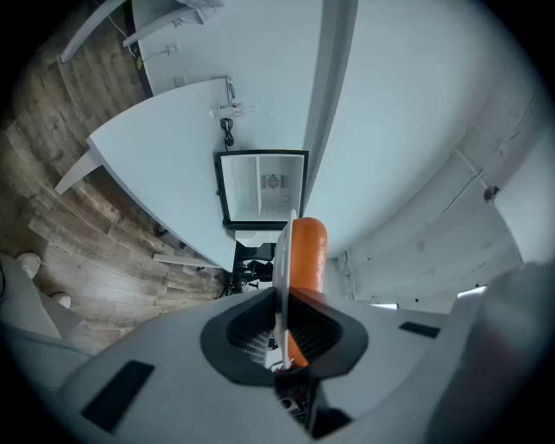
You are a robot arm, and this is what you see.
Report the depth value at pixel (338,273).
141.4 inches.
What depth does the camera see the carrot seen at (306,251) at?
Its depth is about 4.7 inches.
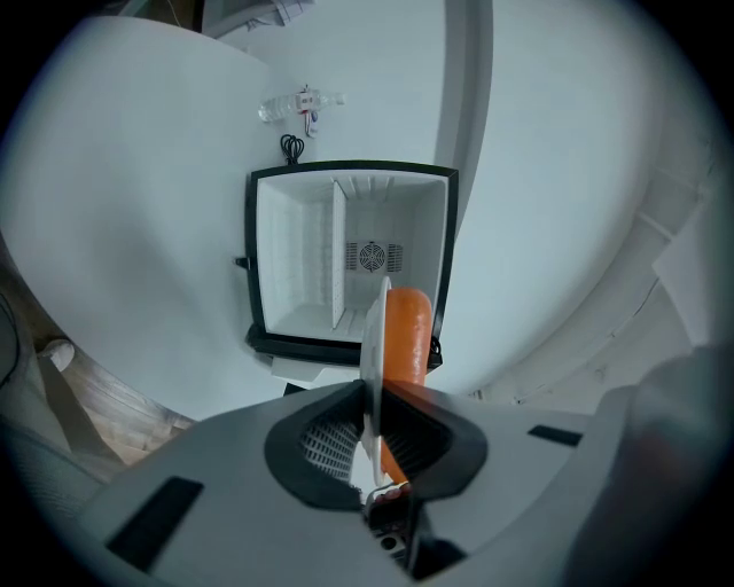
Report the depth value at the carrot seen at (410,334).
4.7 inches.
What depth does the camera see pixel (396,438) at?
Its depth is about 3.4 inches.
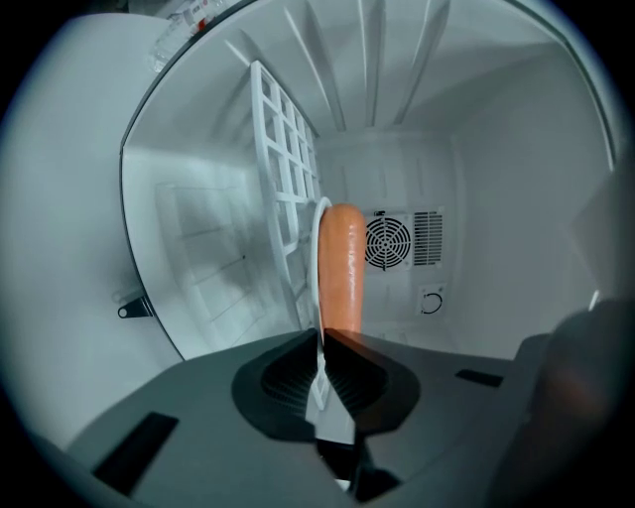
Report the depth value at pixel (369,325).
11.3 inches.
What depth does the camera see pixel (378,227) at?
Its depth is about 9.4 inches.
